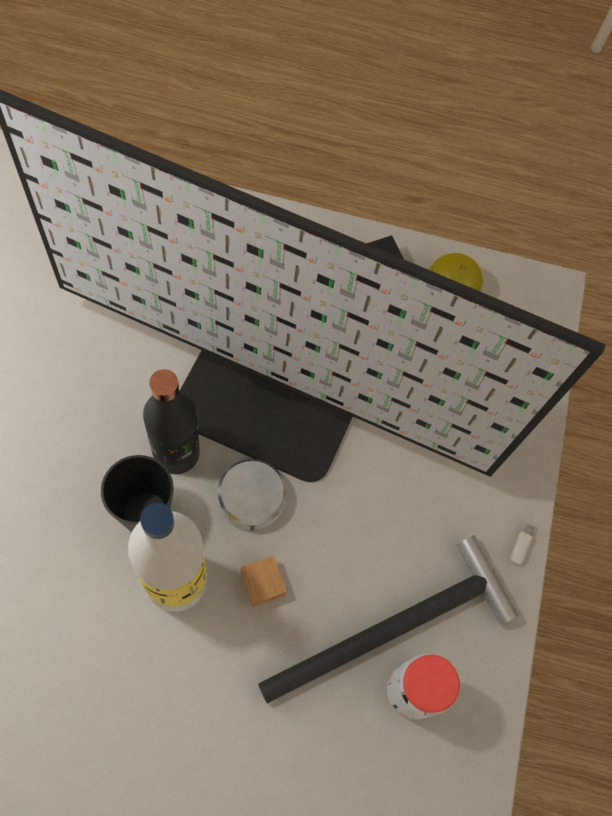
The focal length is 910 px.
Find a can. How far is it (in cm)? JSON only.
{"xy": [252, 494], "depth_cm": 112.3}
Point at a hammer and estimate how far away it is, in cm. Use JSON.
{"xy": [402, 623], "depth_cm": 108.9}
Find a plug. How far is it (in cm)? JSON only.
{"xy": [522, 544], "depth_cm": 114.7}
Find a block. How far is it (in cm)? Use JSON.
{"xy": [263, 581], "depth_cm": 109.1}
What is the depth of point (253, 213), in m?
0.816
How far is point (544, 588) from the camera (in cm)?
188.2
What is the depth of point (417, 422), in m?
1.064
